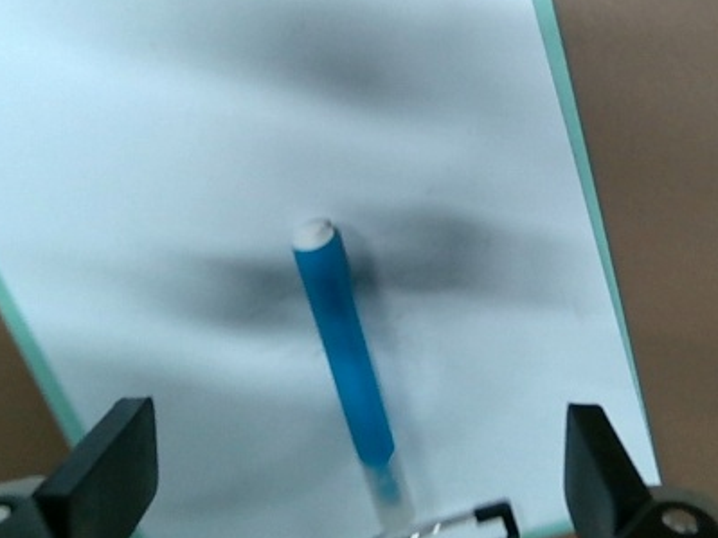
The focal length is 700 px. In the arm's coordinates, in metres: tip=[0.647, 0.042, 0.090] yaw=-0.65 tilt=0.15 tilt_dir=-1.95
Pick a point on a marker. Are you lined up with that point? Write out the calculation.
Marker: pixel (319, 245)
Where the gripper would land: (369, 264)
Gap right in the image ≈ -0.017 m
Gap up in the image ≈ 0.012 m
Image right, in the arm's axes = (cos(yaw), sin(yaw)) = (cos(-0.65), sin(-0.65)) = (0.796, -0.605)
Image up, in the arm's axes = (-sin(yaw), cos(yaw)) = (0.605, 0.796)
Move = gap right · image right + gap up · image up = -0.017 · (0.796, -0.605) + 0.012 · (0.605, 0.796) = (-0.006, 0.020) m
New position = tip + move = (0.647, 0.042) + (-0.006, 0.020) = (0.641, 0.062) m
Distance to move = √((-0.006)² + 0.020²) = 0.021 m
Lined up (within 0.02 m)? 0.021 ≥ 0.02, so no
